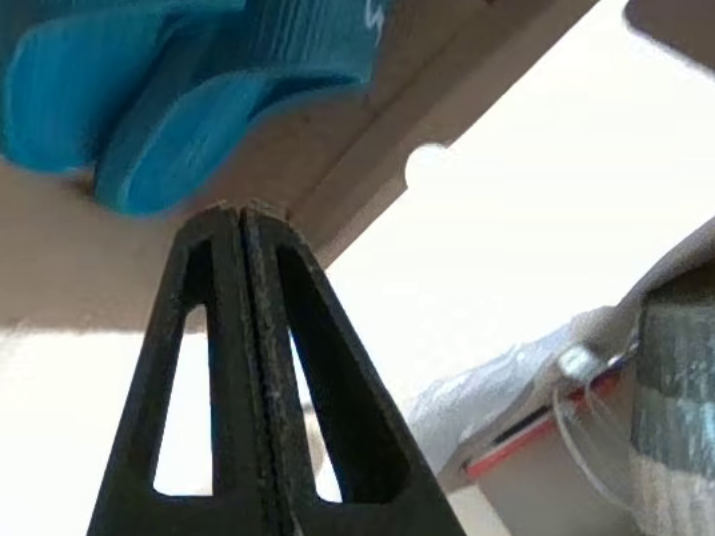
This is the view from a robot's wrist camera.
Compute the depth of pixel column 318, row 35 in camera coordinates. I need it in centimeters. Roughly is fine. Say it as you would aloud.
Thirty-eight centimetres
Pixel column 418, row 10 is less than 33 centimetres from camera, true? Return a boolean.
False
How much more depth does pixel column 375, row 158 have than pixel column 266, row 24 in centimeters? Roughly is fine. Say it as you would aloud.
Nine centimetres
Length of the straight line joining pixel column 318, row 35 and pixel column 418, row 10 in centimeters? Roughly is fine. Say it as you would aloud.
Ten centimetres
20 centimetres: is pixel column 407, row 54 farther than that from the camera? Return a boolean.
True
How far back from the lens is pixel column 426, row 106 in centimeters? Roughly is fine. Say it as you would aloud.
Forty-five centimetres
